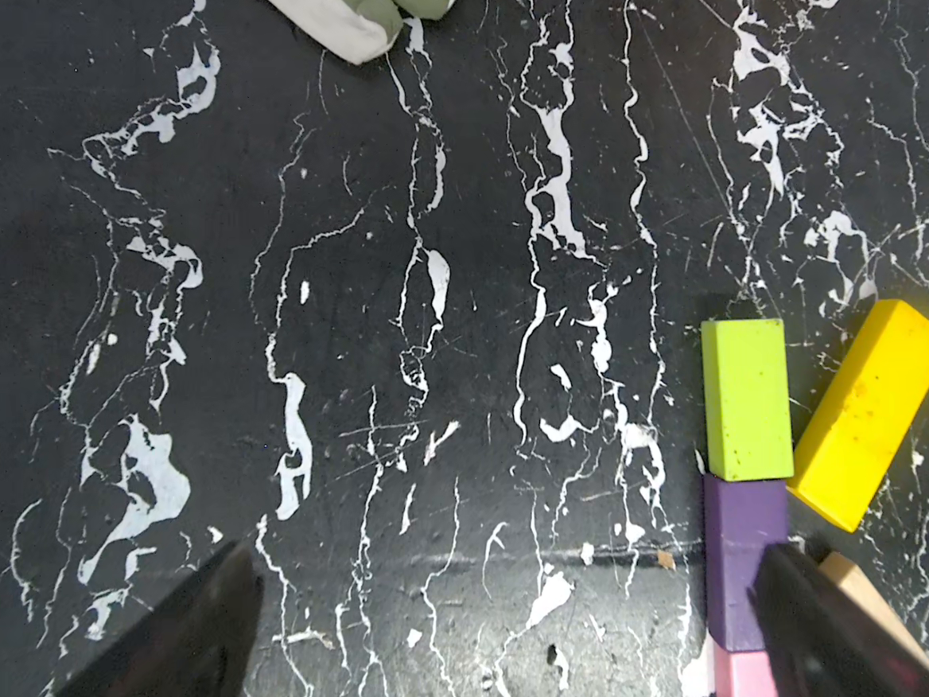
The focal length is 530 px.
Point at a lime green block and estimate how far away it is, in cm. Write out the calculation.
Location: (741, 344)
Edge pixels: (706, 402), (787, 397)
Span in the image = sqrt((787 - 706)^2 + (402 - 397)^2) = 81 px
True span: about 3.3 cm
Depth = focal length * true span / span in the image = 530 * 3.3 / 81 = 21.6 cm
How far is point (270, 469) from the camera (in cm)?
21.1
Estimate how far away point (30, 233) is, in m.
0.210
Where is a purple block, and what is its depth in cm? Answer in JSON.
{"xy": [741, 507], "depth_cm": 21.4}
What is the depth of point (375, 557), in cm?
21.2
